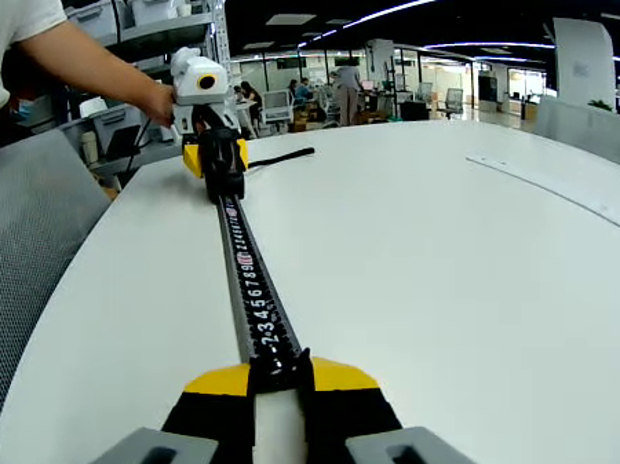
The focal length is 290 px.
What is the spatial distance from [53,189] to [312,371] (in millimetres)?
389

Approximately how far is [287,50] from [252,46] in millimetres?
720

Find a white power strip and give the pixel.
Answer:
[549,186]

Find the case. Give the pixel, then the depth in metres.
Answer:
(223, 172), 0.313 metres

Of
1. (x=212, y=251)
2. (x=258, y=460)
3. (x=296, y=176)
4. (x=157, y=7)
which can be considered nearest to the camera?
(x=258, y=460)

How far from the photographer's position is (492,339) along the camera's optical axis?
127mm

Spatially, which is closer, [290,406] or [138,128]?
[290,406]

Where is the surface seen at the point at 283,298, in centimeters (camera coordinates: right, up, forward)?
(-1.6, -4.1, 17.6)

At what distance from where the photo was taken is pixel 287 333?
0.426 ft

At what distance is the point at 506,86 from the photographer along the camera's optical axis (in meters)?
4.624

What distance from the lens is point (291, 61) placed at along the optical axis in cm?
522.9

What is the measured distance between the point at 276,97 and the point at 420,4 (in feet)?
10.493

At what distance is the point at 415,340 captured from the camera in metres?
0.137

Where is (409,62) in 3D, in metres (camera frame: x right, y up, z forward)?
(2.190, 3.526, 5.146)

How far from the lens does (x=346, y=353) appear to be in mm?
135

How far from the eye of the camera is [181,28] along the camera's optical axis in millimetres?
864

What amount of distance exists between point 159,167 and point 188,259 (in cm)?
44.9

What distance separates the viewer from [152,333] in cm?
14.7
